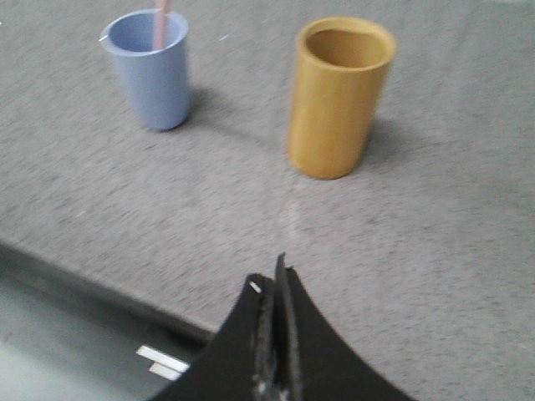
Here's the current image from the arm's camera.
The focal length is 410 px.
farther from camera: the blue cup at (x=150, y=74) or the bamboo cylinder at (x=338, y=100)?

the blue cup

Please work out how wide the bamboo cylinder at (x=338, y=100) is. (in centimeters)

7.6 centimeters

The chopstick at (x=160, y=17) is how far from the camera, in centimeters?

35.3 centimeters

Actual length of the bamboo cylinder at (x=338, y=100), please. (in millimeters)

152 millimeters

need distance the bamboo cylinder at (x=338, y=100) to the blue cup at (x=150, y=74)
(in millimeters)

182 millimeters

